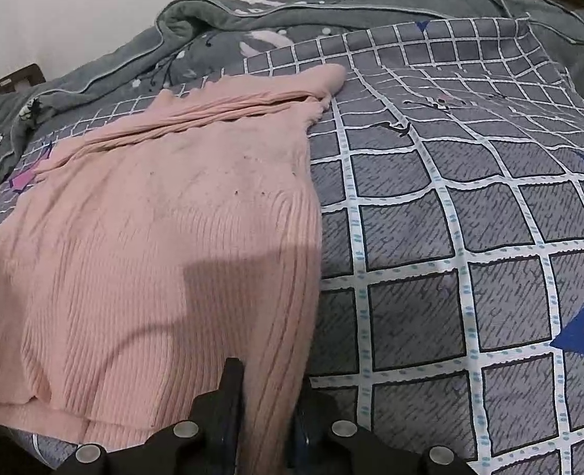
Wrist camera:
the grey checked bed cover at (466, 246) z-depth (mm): 114
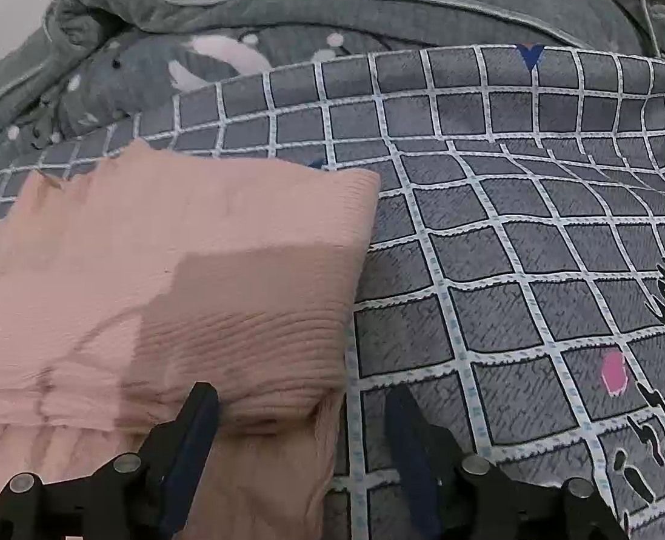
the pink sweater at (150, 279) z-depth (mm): 162
